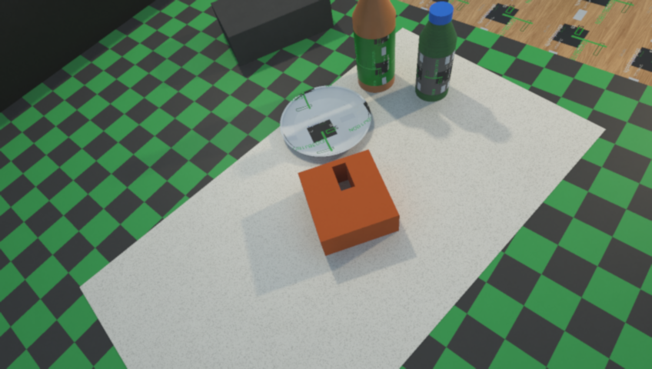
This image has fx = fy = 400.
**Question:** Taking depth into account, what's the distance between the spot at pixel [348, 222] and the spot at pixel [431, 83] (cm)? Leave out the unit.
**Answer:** 26

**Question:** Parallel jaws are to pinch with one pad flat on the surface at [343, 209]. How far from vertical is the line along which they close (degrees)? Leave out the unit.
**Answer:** 0

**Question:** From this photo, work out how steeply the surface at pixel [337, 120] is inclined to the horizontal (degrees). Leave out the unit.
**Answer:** 0

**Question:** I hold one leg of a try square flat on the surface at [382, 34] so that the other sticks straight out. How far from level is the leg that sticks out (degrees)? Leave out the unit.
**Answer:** 0

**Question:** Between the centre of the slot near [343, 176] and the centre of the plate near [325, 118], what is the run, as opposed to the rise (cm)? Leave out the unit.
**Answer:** 13

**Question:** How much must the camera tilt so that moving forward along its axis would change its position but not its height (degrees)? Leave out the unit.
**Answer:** 58

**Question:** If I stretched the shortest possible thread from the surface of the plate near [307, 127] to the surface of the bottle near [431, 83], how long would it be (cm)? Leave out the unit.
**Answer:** 8

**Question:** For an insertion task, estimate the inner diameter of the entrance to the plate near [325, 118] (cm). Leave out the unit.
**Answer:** 14

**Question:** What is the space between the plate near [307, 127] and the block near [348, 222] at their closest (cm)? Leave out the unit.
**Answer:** 3

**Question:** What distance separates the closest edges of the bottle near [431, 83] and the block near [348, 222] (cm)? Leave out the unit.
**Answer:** 15

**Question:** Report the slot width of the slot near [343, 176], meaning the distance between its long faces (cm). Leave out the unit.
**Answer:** 2

